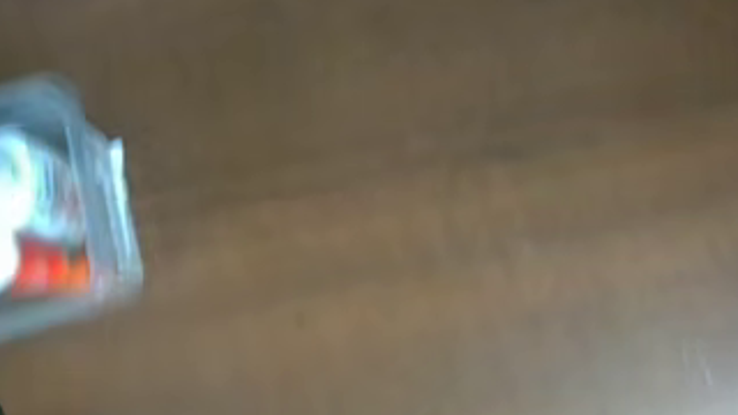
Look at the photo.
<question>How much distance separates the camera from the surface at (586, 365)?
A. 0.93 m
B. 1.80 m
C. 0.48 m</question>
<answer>C.</answer>
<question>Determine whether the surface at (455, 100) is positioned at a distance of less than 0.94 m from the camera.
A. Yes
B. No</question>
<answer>A.</answer>
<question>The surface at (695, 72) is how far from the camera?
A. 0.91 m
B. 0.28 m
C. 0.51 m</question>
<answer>C.</answer>
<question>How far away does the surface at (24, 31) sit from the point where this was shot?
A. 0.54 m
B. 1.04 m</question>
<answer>A.</answer>
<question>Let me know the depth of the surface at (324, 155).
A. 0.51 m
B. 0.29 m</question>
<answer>A.</answer>
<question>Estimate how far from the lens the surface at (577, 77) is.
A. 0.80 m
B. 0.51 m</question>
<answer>B.</answer>
